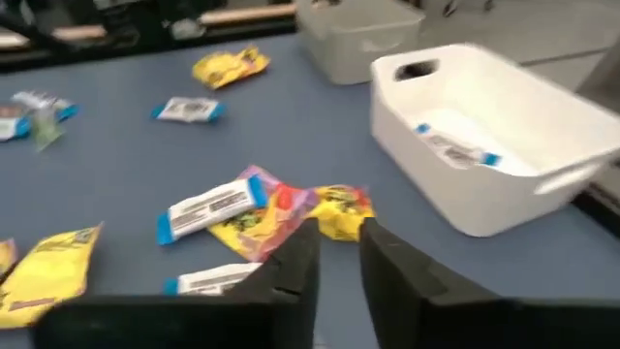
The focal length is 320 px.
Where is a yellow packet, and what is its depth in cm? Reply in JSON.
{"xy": [341, 211], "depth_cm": 24.2}
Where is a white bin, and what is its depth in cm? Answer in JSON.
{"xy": [511, 115], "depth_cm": 32.9}
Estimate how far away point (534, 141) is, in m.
0.311
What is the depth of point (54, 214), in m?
0.280
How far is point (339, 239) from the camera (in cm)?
26.0
